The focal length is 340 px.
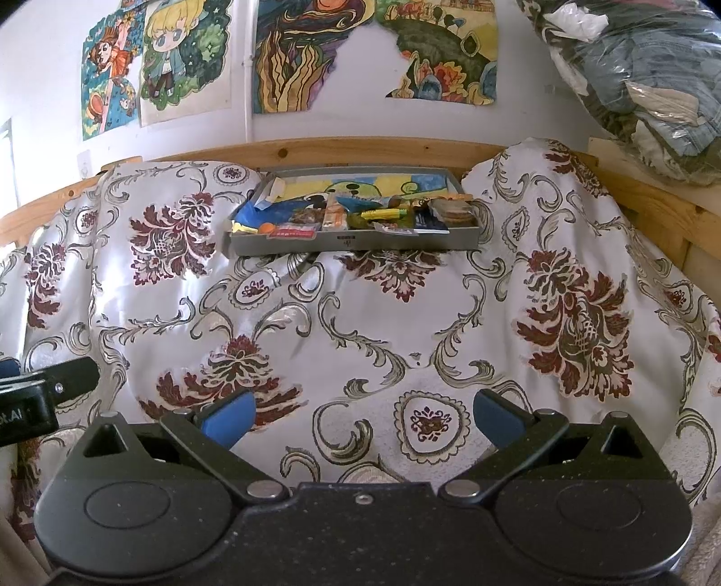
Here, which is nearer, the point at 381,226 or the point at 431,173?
the point at 381,226

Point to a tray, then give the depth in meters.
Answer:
(356, 241), 0.443 meters

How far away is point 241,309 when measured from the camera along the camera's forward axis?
38.0cm

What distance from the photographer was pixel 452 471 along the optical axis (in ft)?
0.689

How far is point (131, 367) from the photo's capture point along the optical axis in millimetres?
295

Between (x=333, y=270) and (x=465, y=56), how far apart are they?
559 mm

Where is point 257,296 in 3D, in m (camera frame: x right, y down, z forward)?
(-0.129, -0.017, 0.395)

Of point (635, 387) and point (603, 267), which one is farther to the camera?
point (603, 267)

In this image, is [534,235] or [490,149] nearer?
[534,235]

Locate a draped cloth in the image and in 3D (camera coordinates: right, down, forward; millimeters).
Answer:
(361, 325), at (-4, 17, 389)

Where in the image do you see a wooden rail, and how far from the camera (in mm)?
(343,151), 602 mm

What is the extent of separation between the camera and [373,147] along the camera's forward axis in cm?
59.7

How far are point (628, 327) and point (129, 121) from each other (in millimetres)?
1036

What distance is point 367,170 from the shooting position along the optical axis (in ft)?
2.023

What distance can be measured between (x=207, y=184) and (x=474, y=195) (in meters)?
0.450

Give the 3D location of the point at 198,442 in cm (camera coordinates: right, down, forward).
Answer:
(-3.8, 3.0, 6.6)

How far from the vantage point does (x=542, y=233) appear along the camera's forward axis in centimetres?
37.0

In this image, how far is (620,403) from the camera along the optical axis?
0.218 meters

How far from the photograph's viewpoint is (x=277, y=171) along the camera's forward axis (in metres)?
0.614

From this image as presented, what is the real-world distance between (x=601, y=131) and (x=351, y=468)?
869 millimetres
